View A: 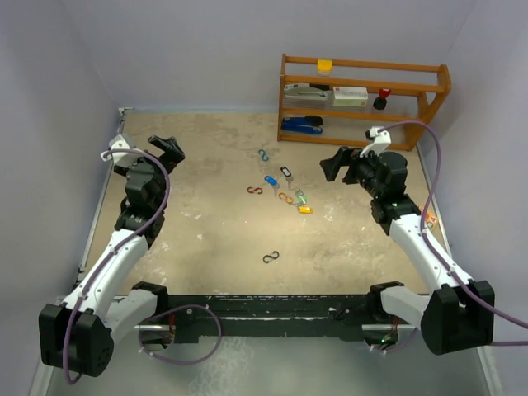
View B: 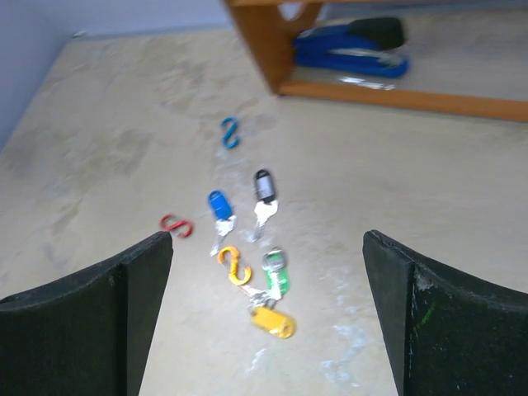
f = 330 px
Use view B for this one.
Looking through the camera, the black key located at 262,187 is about 408 mm away.
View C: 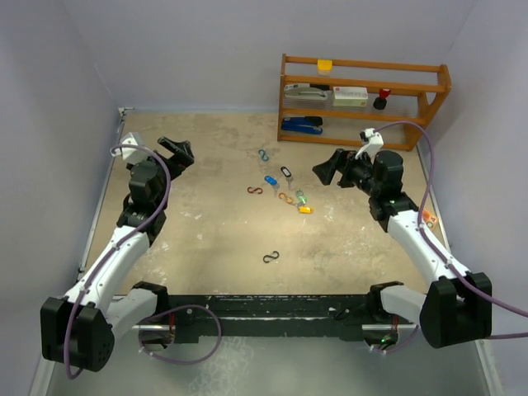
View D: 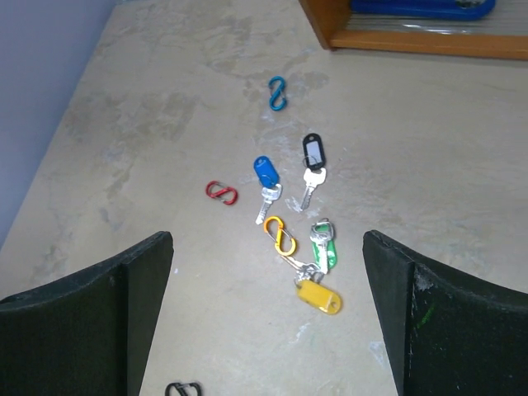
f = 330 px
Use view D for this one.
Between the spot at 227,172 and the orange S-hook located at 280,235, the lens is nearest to the orange S-hook located at 280,235.
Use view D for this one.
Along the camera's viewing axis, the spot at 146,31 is 639 mm out.
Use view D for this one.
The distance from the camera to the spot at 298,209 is 366 mm.
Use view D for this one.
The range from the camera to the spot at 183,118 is 507 mm.
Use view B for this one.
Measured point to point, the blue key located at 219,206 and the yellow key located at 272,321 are 159 mm apart.
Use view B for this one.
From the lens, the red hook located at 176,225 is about 433 mm away.
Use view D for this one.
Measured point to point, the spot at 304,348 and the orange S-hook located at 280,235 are 118 mm apart.
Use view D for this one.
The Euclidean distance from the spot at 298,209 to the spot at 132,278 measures 273 mm.
